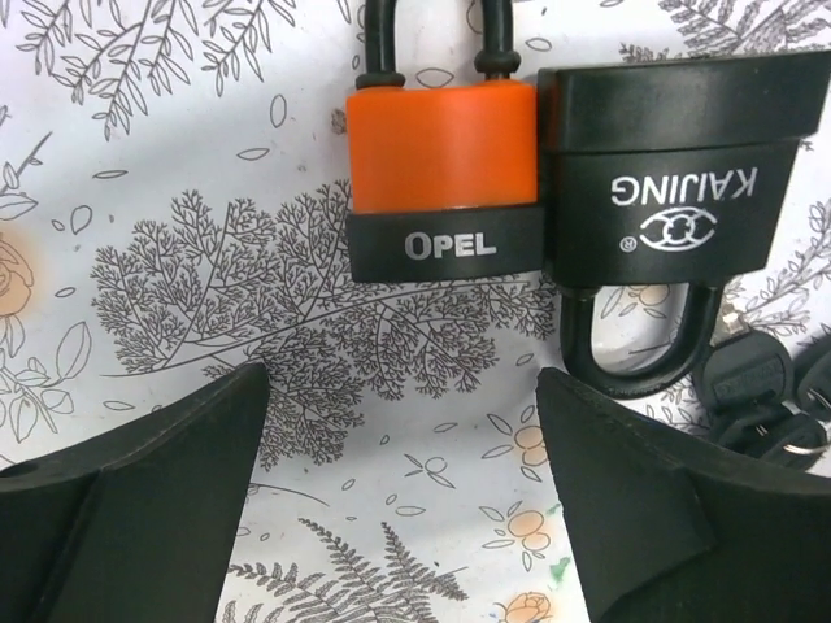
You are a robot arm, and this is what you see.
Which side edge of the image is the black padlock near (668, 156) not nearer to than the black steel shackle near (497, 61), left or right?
left
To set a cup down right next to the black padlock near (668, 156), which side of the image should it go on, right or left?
right
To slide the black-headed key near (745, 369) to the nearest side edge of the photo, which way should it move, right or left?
right
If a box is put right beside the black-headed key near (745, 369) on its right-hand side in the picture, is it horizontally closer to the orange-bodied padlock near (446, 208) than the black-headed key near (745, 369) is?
no
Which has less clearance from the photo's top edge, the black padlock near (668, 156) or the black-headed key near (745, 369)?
the black padlock
